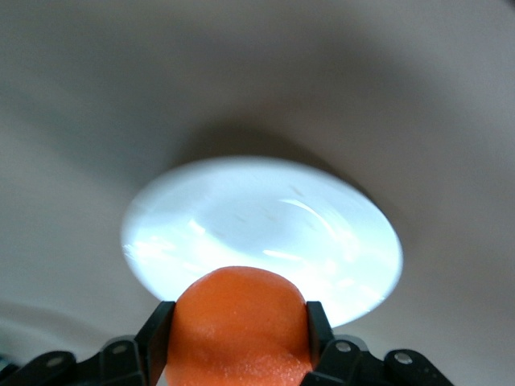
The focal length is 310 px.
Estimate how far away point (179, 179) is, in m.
0.220
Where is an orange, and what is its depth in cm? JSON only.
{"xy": [238, 333], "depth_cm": 12.7}
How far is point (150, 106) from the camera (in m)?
0.212
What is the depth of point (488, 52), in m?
0.174
